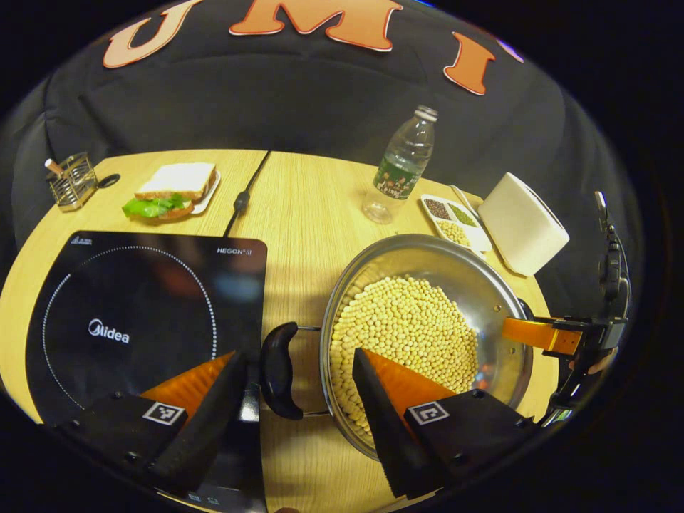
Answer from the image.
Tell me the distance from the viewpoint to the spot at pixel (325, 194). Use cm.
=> 38.9 cm.
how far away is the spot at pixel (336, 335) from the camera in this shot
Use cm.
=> 20.4 cm.
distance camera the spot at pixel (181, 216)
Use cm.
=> 25.2 cm.
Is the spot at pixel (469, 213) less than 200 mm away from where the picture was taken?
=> No.
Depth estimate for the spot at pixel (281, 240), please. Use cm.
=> 28.9 cm.
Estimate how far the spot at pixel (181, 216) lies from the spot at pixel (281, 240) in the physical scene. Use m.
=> 0.150 m.
